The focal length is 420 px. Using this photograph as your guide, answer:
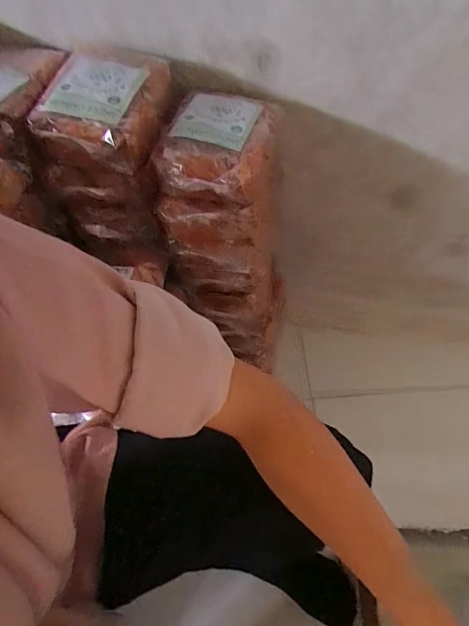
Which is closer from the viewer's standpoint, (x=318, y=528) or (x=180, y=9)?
(x=318, y=528)

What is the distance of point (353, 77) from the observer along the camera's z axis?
0.533 m

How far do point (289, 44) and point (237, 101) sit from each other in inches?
3.42

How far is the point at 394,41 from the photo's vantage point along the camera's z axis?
0.509 m

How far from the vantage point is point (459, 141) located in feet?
1.920

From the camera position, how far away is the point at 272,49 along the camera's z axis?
50.5 centimetres

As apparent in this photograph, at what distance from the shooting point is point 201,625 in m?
0.610

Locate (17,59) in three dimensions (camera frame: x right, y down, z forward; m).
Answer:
(-0.272, -0.319, 0.528)

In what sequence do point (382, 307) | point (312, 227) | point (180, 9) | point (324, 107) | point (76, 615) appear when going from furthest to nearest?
point (382, 307)
point (312, 227)
point (324, 107)
point (180, 9)
point (76, 615)

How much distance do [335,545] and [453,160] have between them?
0.546 m

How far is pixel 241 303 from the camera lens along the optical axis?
630 millimetres

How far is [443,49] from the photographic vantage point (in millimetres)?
520

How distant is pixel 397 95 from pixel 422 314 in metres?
0.473

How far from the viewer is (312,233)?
766 mm

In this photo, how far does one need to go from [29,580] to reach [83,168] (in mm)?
418

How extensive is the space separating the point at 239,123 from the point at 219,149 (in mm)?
51

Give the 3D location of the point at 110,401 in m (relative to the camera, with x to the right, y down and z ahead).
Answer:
(-0.071, 0.051, 0.242)

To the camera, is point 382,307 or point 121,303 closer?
point 121,303

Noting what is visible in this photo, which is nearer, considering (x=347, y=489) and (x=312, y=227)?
(x=347, y=489)

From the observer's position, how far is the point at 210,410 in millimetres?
266

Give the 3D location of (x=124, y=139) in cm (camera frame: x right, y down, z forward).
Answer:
(-12.0, -19.0, 46.0)

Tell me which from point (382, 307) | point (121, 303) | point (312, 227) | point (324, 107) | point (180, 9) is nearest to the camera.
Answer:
point (121, 303)

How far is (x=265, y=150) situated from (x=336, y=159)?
0.166 meters
